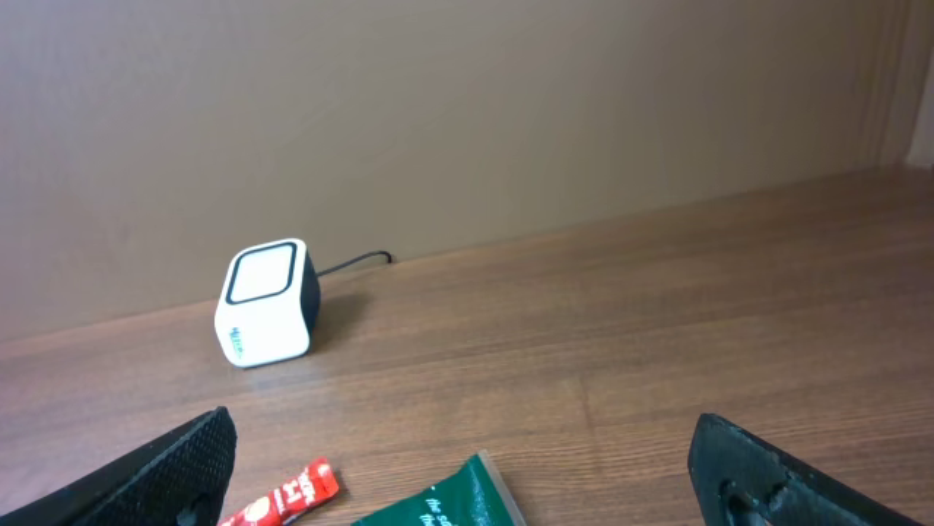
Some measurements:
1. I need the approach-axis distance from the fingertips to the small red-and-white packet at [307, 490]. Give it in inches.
5.8 in
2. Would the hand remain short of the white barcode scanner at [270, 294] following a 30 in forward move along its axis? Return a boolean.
false
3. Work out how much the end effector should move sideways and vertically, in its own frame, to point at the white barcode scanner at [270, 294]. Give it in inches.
7.6 in to the left, 6.1 in down
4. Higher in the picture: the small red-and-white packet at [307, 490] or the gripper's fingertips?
the gripper's fingertips
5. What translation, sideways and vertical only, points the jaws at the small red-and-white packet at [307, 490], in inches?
4.1 in to the left, 7.7 in down
